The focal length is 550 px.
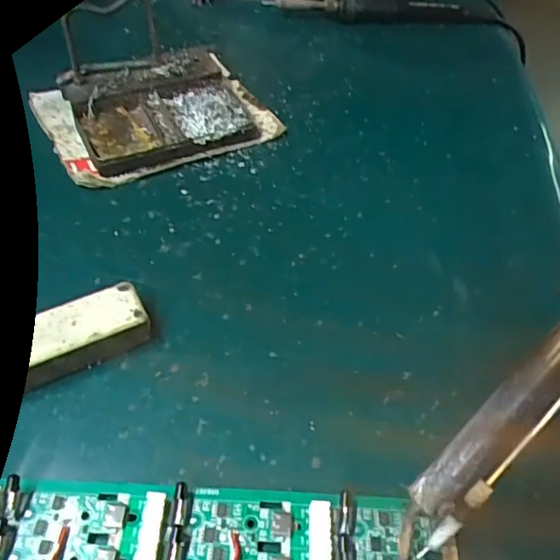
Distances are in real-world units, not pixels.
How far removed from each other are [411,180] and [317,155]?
67mm

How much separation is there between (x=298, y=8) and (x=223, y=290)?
33.9cm

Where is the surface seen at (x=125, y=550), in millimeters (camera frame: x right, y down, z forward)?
(-57, 100, 204)

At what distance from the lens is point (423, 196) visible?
358 millimetres

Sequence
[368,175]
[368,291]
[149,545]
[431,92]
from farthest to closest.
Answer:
[431,92] → [368,175] → [368,291] → [149,545]

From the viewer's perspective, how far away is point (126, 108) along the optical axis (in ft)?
1.260

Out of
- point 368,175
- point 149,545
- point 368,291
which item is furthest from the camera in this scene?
point 368,175

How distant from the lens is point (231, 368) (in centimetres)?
26.5

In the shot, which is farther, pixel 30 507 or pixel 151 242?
pixel 151 242

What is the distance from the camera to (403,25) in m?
0.515

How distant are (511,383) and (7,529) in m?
0.189

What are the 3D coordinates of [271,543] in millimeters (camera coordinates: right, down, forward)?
(-3, 100, 209)

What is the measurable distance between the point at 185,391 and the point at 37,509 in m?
0.075

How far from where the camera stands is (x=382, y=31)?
50.8cm

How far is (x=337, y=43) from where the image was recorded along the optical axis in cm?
48.7

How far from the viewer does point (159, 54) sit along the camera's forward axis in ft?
1.305

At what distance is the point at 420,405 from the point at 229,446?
0.295 feet

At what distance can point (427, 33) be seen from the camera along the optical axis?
20.31 inches

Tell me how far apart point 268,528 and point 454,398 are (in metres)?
0.105

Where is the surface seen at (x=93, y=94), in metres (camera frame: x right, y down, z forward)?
(-0.127, -0.126, 0.374)

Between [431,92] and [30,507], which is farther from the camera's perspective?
[431,92]

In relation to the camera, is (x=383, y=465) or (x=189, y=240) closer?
(x=383, y=465)

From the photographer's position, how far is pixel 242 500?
8.59 inches
